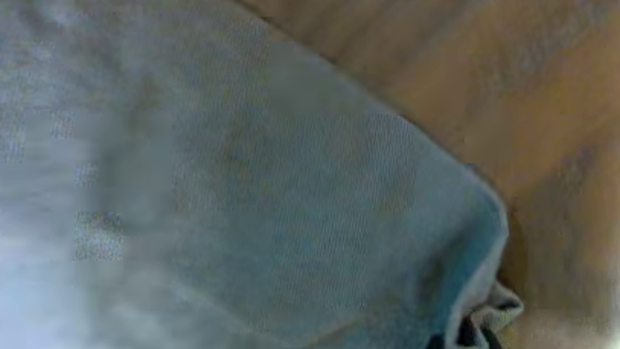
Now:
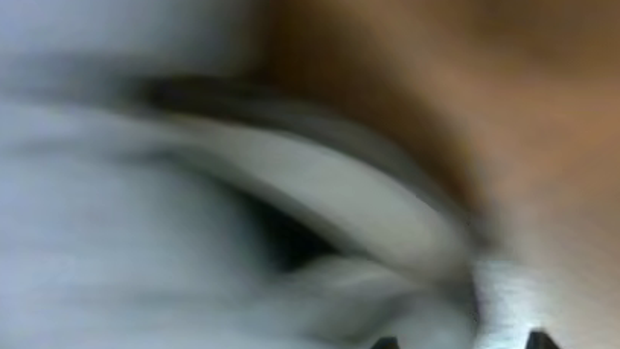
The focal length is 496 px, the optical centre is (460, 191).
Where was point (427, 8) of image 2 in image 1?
out of view
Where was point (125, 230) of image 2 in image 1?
out of view
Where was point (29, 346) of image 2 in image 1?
out of view
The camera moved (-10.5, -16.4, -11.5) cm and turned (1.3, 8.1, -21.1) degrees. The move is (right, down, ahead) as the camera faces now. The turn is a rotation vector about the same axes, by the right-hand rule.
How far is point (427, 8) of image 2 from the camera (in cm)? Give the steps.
Match in image 1: out of view, so can't triangulate
Estimated depth ~ 16.8 cm
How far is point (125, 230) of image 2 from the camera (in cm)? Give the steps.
Match in image 1: out of view, so can't triangulate
Estimated depth ~ 18.6 cm
